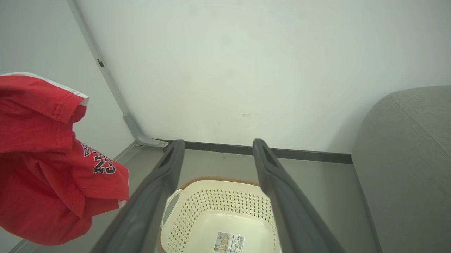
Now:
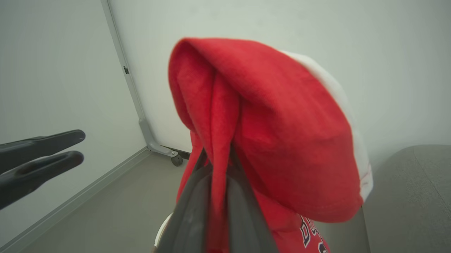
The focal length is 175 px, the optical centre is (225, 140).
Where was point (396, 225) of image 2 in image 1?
[385, 164]
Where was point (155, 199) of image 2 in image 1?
hidden
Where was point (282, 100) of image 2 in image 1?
moved
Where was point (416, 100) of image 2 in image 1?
[389, 49]
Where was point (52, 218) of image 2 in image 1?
hidden
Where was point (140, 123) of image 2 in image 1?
[124, 117]
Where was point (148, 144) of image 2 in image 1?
[136, 139]
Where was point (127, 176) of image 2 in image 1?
hidden
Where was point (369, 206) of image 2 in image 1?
[358, 157]
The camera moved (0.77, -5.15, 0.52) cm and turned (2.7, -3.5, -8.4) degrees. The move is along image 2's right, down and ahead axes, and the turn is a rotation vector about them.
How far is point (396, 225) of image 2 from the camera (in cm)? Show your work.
In image 1: (385, 164)
Lens distortion: too large to triangulate
Depth by eye ≈ 32.6 cm
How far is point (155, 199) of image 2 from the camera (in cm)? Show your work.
In image 1: hidden, so can't triangulate
Depth by eye ≈ 74.9 cm
